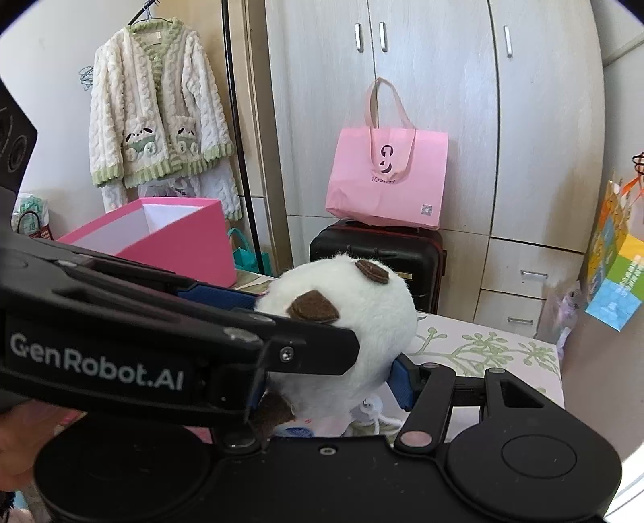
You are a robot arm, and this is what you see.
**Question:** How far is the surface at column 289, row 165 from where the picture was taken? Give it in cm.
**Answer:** roughly 96.5 cm

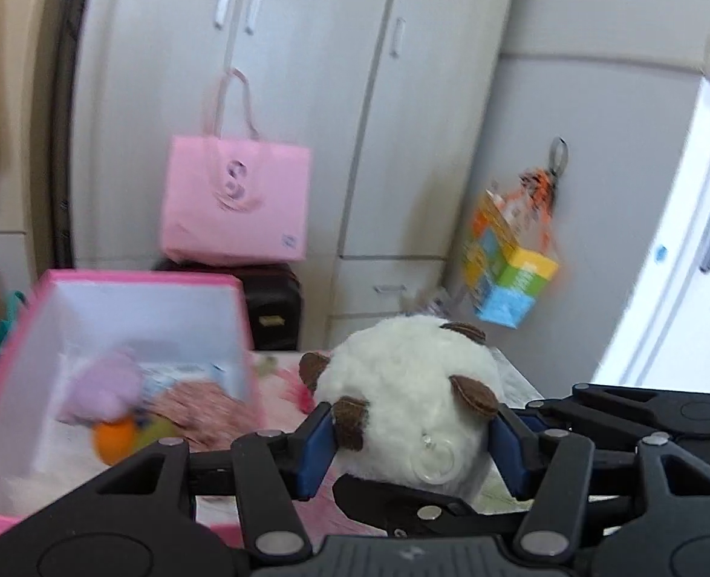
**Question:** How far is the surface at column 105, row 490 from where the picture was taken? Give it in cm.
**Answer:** roughly 7.4 cm

